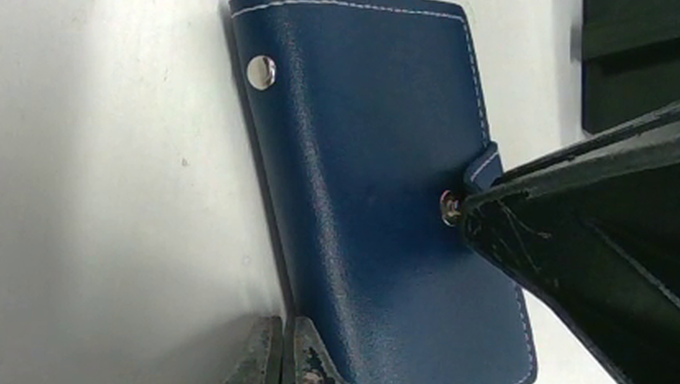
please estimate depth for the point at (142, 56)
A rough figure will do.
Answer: 0.14 m
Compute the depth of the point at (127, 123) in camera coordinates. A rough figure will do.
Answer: 0.13 m
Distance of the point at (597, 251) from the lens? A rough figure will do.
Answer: 0.14 m
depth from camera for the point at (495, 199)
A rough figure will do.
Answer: 0.15 m
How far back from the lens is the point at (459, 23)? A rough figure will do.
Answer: 0.19 m
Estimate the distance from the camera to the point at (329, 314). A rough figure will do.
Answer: 0.15 m
